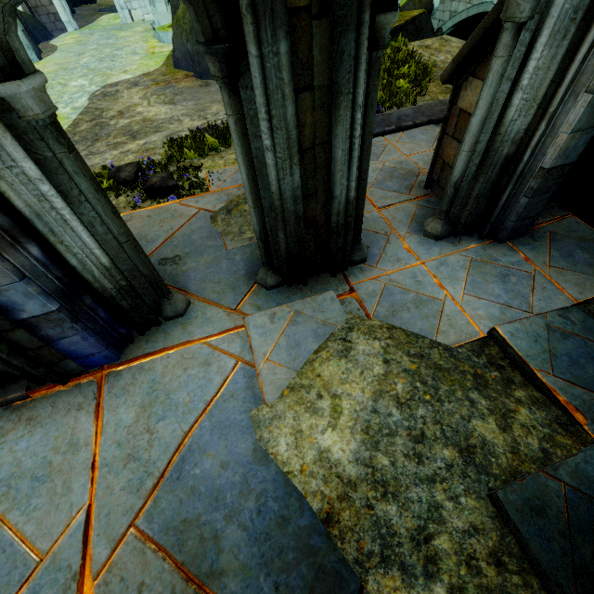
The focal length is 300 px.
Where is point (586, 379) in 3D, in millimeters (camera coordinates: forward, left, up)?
(2451, -2386, -678)

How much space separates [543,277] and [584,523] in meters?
2.40

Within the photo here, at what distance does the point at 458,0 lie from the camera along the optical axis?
1719cm

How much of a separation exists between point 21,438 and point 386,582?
123 inches

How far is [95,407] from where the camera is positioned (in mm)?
2734

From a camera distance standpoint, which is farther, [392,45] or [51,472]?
[392,45]

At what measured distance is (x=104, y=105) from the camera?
8.91 meters

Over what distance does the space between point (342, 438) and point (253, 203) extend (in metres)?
2.07

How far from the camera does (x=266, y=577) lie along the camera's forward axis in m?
1.94

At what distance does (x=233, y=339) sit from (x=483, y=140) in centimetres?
317

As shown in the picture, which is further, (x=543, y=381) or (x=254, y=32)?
(x=543, y=381)

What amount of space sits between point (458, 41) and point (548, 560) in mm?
10677

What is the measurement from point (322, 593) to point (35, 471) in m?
2.42

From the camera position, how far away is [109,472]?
2.40m

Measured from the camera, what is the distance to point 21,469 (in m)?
2.46

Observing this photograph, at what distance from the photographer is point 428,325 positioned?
9.88 ft

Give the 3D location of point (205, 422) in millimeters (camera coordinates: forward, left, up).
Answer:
(2576, 793, -1091)

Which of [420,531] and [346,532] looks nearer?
[420,531]

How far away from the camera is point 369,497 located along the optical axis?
2.04 metres

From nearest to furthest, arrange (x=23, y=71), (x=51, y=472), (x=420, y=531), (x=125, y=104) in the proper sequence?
1. (x=23, y=71)
2. (x=420, y=531)
3. (x=51, y=472)
4. (x=125, y=104)

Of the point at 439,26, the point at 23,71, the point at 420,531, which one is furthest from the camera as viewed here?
the point at 439,26

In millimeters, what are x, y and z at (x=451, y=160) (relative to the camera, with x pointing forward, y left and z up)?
(3799, -1977, 1751)

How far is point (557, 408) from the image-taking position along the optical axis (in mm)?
2357
